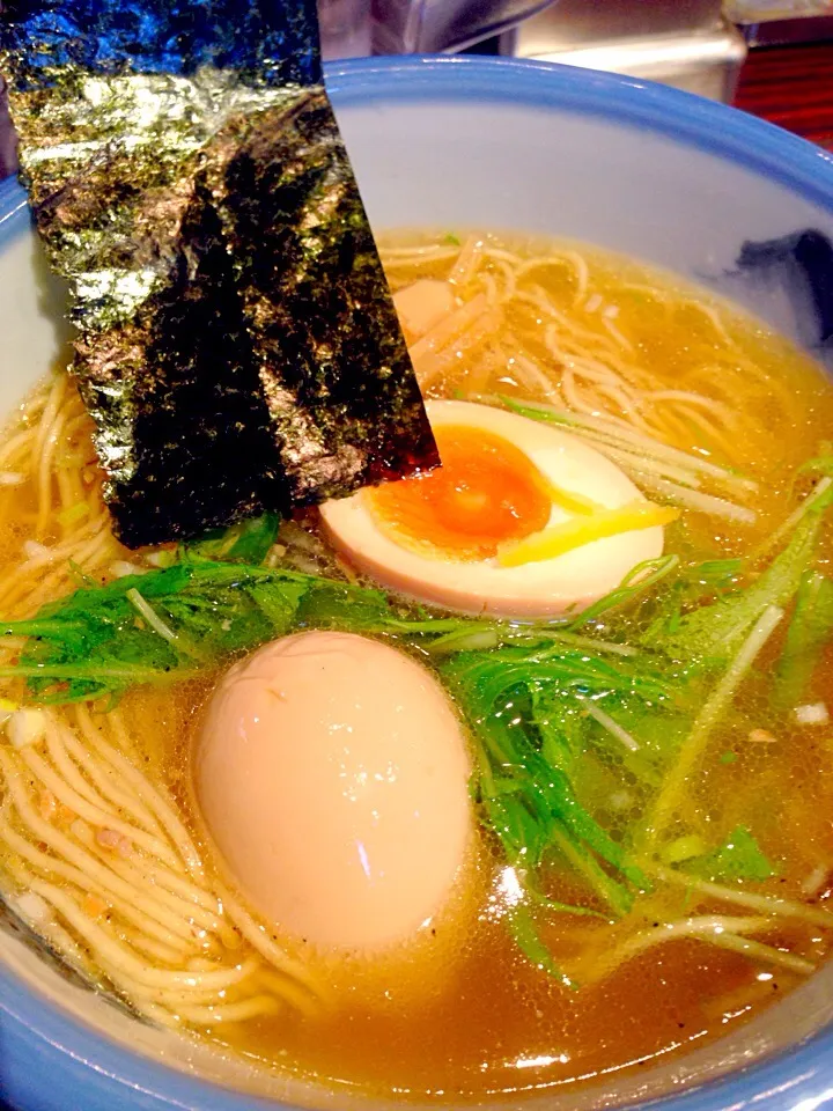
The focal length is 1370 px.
Distance from the yellow citrus peel at [583, 531] to the orange egg yolk at [465, 497]? Give it in cm.
about 1.9 cm
closer to camera: the point at [660, 257] or the white egg white at [488, 574]?
the white egg white at [488, 574]
Range to the point at [624, 418]? Give it in cm.
about 23.2 cm
How far do you reckon the point at [164, 855] is from the white egg white at [488, 574]? Give it in cm.
about 6.0 cm
Where along the depth axis is the soft-boiled egg half at [502, 519], counting from the camera? Give it in cm.
about 20.8 cm
Report the depth value at the yellow citrus peel. Give it in cm.
about 20.4 cm
